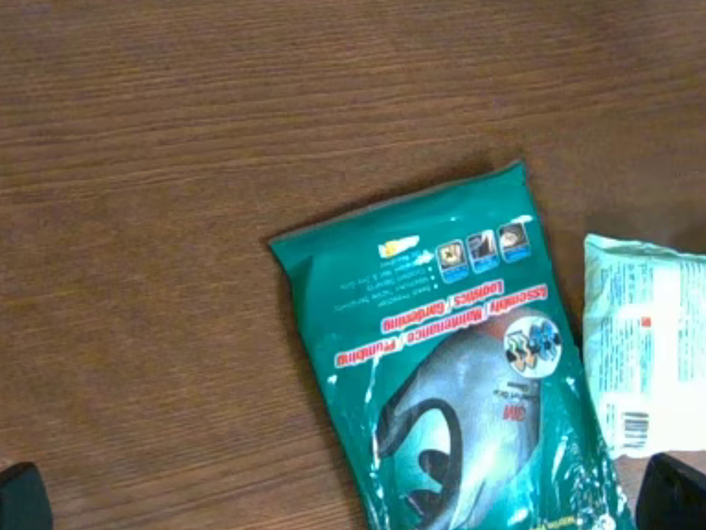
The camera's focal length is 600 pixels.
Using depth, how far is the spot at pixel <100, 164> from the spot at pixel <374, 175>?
roughly 5.6 inches
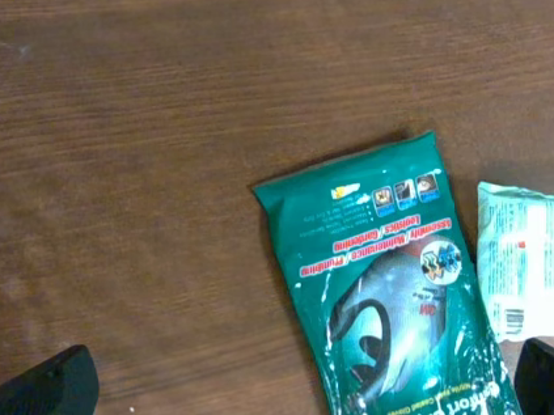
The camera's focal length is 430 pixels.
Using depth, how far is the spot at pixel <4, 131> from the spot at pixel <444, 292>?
roughly 12.7 inches
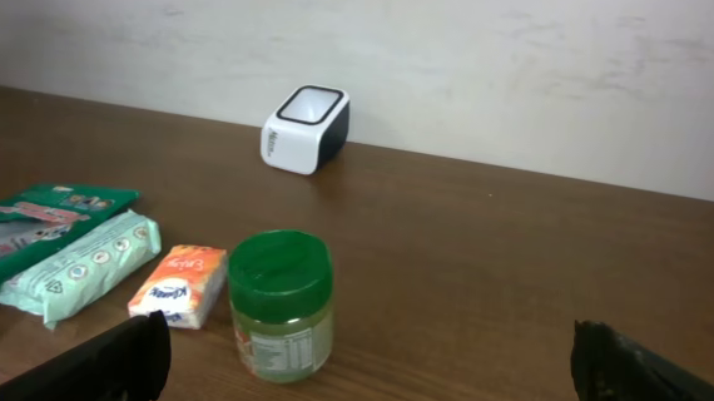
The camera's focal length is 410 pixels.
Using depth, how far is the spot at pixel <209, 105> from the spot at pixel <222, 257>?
roughly 17.5 inches
